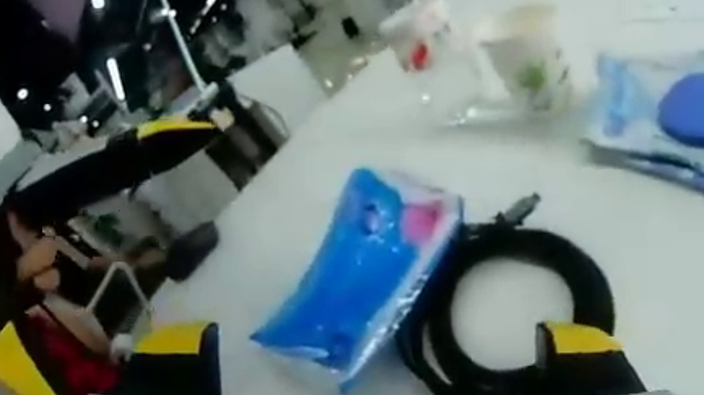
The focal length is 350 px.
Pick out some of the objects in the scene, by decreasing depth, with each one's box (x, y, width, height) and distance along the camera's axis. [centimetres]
- blue tissue pack: [252, 169, 211, 223], 20.6 cm
- paper cup: [476, 5, 96, 107], 20.6 cm

